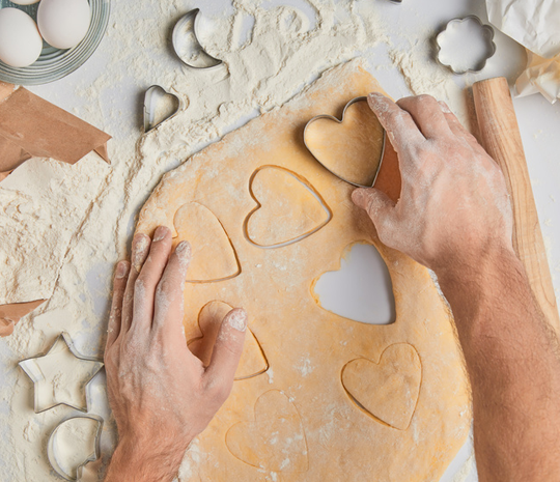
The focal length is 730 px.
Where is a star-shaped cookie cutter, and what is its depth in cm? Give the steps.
Location: (42, 377)
Endpoints: (34, 391), (81, 355)
Size in the image = sqrt((81 - 34)**2 + (391 - 355)**2) = 59 px
Actual size ~ 5.1 cm
Distance = focal length * actual size / size in the image = 730 * 5.1 / 59 = 63.1 cm
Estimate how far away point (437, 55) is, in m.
0.636
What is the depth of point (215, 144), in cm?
62.4
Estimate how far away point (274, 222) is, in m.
0.617
